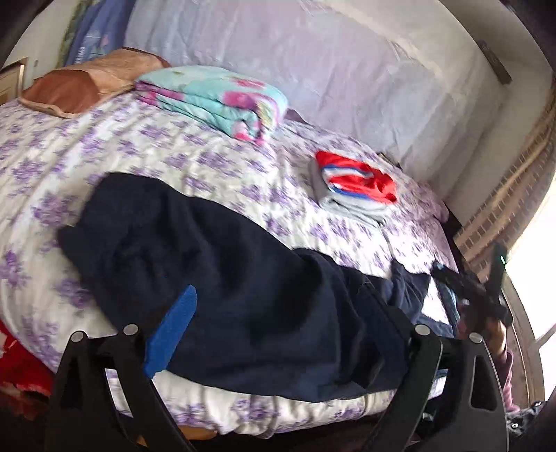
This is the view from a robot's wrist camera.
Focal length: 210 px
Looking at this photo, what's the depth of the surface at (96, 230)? approx. 14.7 centimetres
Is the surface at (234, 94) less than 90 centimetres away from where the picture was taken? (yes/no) yes
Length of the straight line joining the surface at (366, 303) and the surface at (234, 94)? approx. 55.8 centimetres
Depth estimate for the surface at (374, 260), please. approx. 43.6 centimetres
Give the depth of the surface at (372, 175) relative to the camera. approx. 56.2 centimetres
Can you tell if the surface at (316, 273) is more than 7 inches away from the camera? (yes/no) yes
